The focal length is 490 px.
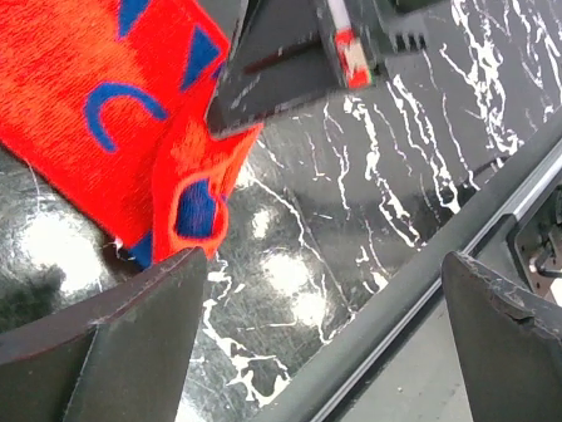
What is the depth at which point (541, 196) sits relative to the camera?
0.458 meters

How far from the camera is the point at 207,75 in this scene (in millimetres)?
268

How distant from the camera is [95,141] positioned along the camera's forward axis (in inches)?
9.43

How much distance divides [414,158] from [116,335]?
314mm

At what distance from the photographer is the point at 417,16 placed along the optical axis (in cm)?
20.4

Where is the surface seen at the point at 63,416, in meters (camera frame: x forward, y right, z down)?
(0.076, -0.032, 0.030)

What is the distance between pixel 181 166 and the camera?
23.1 centimetres

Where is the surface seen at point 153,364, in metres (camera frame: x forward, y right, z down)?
(0.110, -0.028, 0.033)

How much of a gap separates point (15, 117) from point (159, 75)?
7.1cm

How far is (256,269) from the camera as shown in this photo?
28.4 centimetres

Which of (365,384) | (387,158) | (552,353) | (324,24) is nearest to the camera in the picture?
(552,353)

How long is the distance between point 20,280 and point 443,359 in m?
0.282

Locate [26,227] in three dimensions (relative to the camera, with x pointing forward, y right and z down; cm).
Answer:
(22.4, -11.0, 0.7)

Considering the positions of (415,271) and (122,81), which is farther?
(415,271)

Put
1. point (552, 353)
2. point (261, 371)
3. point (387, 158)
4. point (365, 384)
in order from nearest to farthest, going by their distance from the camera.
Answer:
point (552, 353) < point (261, 371) < point (365, 384) < point (387, 158)

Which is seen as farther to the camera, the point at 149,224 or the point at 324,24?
the point at 149,224

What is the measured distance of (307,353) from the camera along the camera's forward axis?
296mm

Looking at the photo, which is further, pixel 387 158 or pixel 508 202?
pixel 508 202

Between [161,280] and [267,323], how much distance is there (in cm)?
17.6

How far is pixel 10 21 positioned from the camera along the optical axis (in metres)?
0.226

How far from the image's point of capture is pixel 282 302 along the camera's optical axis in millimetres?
291

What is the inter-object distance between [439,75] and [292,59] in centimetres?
23.8

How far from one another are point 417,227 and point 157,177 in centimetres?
20.7
